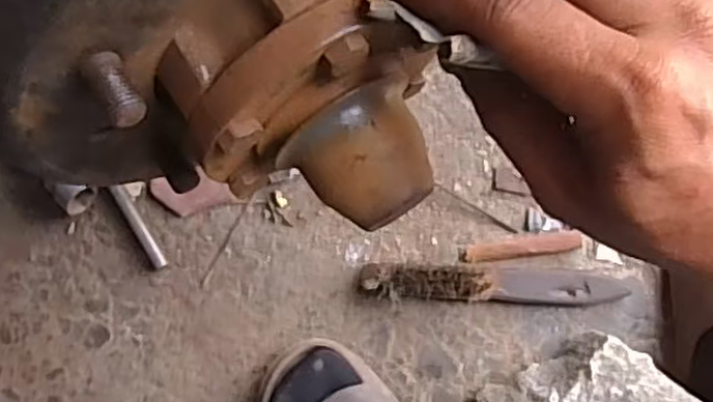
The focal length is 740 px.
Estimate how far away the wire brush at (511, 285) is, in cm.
67.9
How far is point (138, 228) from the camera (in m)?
0.718
